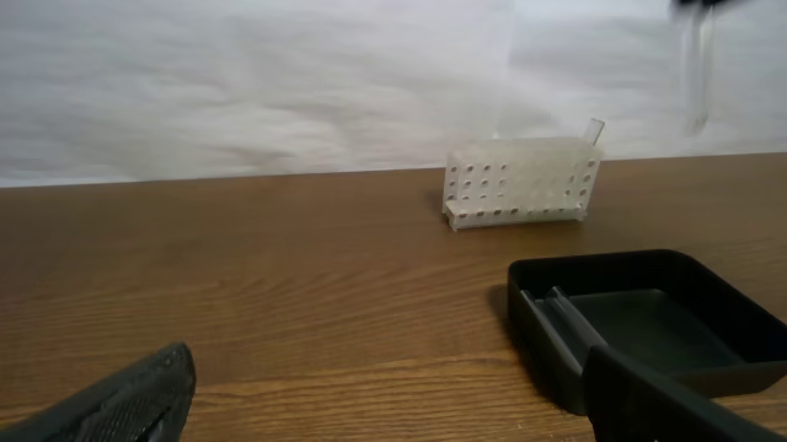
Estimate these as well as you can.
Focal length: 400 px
Robot, is the white perforated plastic rack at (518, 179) under 20 centimetres from your finger tips? True or false?
=> False
